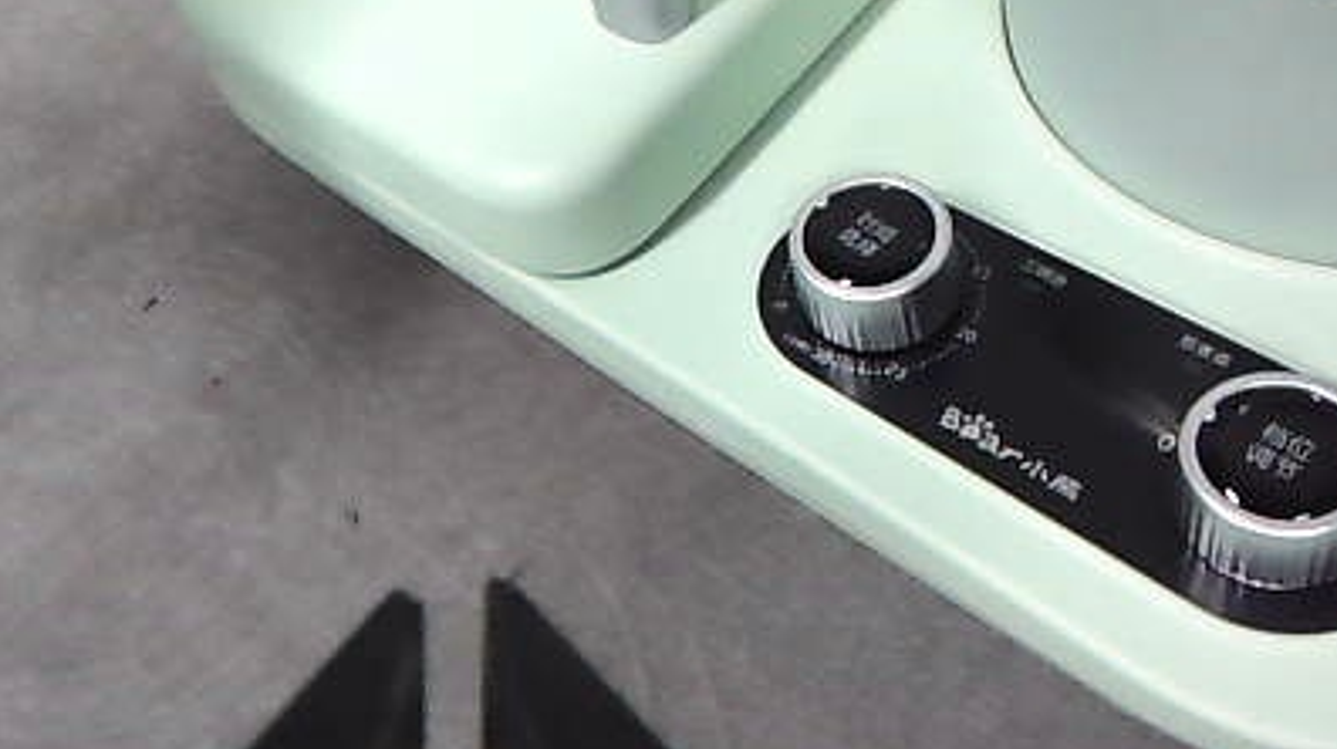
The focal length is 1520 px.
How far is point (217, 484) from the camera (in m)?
0.431
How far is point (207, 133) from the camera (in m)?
0.516
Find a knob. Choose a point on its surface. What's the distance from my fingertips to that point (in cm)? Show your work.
Where the fingertips would meet: at (458, 640), depth ≈ 12.3 cm
Knob: at (1277, 450), depth ≈ 26.8 cm
Ahead = object depth - fingertip depth = 26.8 - 12.3 = 14.5 cm
Right of the fingertips ≈ 14.5 cm
Down from the fingertips ≈ 0.1 cm
Distance = sqrt(ahead^2 + right^2 + down^2) = sqrt(14.5^2 + 14.5^2 + 0.1^2) = 20.5 cm
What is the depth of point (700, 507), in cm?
37.7
